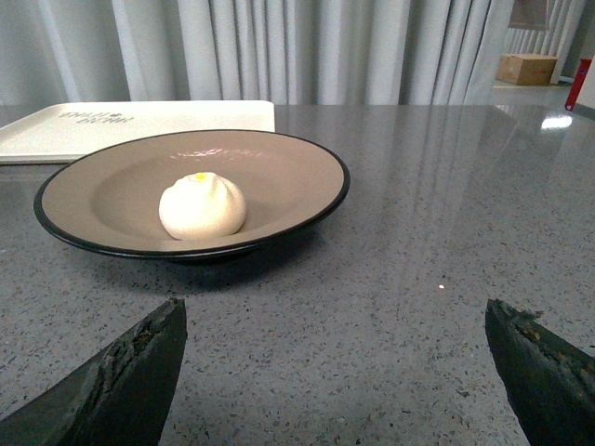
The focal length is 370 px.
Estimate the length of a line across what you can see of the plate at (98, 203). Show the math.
Actual span ≈ 21.1 cm
Opposite edges: (34, 205), (349, 186)
Span in the image = √((349 − 34)² + (205 − 186)²) = 316 px
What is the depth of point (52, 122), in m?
0.582
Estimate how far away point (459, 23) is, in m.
0.625
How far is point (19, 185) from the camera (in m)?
0.384
